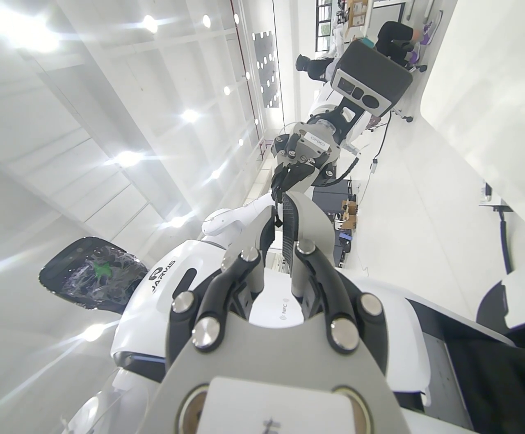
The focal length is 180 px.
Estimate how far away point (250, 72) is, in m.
6.56
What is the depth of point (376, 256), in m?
2.80
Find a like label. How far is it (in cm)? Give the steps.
Location: (279, 405)
Edges: (204, 406), (353, 406)
Apparent span = 353 - 204 = 149 px
Real span ≈ 4.1 cm
Distance = focal length * real span / apparent span = 180 * 4.1 / 149 = 5.0 cm
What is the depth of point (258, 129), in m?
7.71
